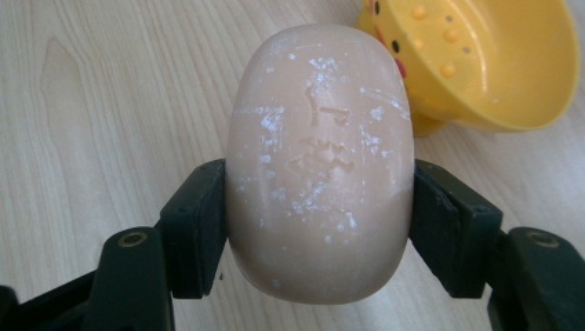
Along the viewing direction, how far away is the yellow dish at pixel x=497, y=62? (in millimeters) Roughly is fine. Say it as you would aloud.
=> One hundred fifty-four millimetres.
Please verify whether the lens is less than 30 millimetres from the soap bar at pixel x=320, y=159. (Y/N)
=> N.
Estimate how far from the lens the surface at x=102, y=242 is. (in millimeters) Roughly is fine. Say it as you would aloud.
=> One hundred fifty-three millimetres.
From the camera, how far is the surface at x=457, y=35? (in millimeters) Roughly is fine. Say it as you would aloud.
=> One hundred sixty-one millimetres.
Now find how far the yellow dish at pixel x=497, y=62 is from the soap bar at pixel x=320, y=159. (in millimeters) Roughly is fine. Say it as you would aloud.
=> One hundred thirty-nine millimetres.
